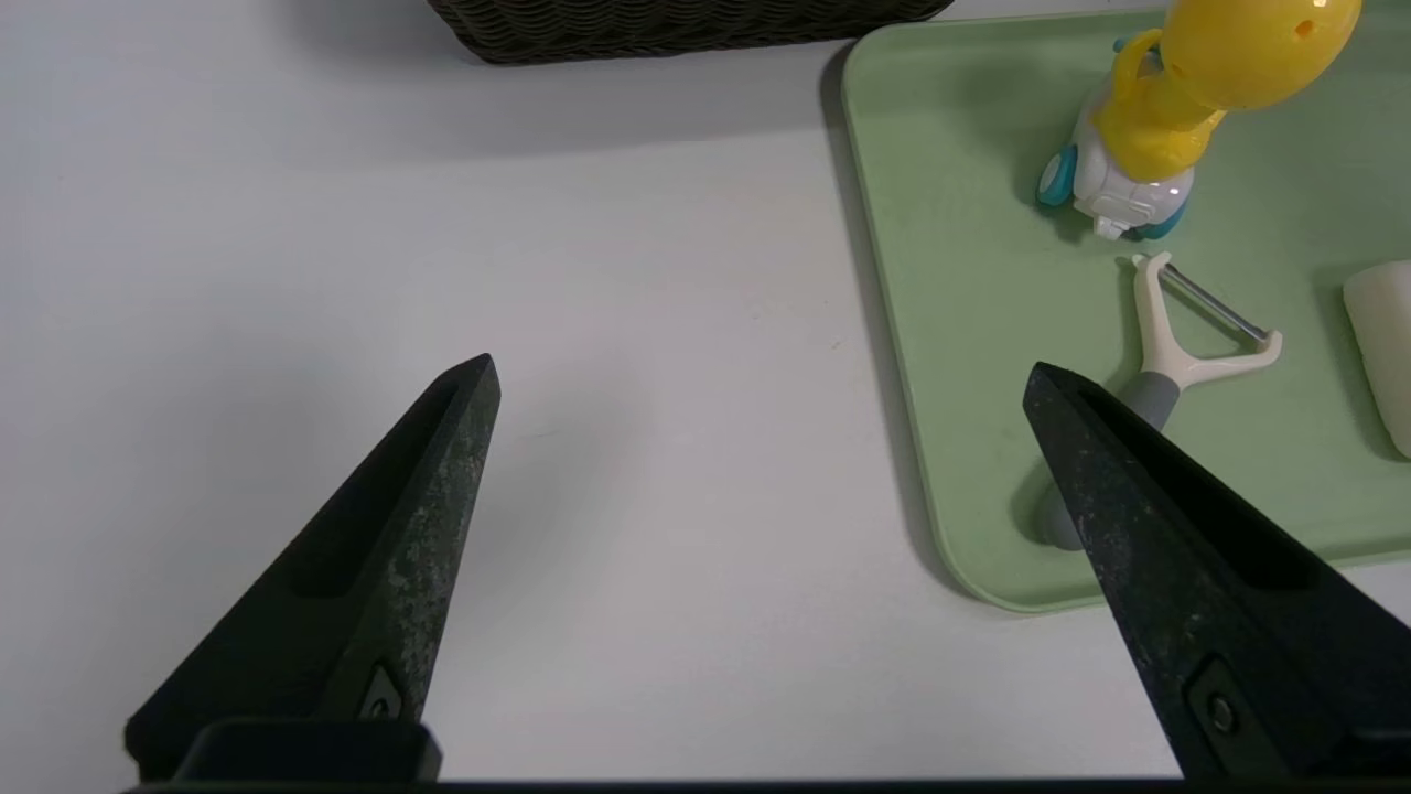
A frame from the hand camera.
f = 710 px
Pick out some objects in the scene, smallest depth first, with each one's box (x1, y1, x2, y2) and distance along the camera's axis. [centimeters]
- yellow toy figure: [1037, 0, 1361, 239], 28.1 cm
- green tray: [843, 2, 1411, 612], 33.4 cm

